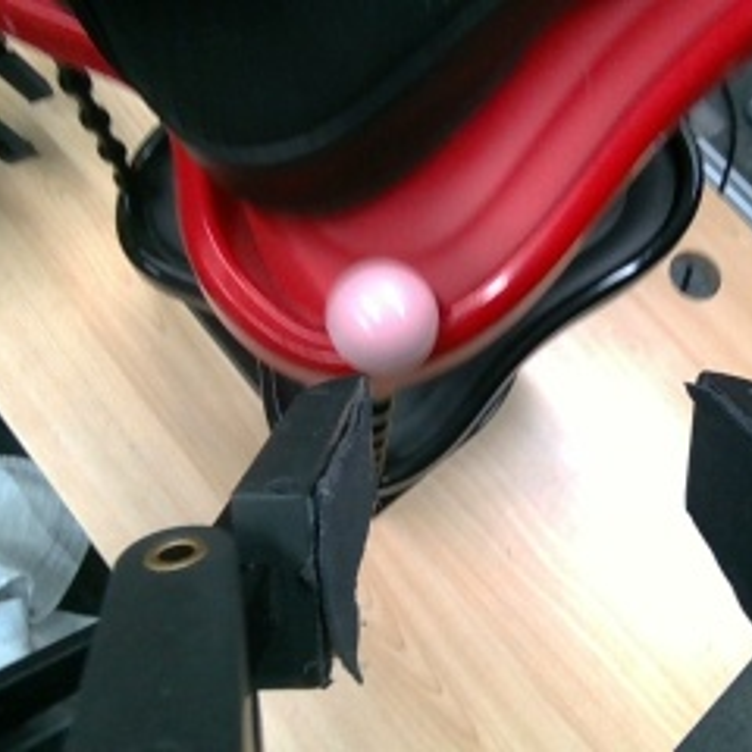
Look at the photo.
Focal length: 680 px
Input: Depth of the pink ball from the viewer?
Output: about 0.191 m
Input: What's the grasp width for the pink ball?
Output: about 0.031 m
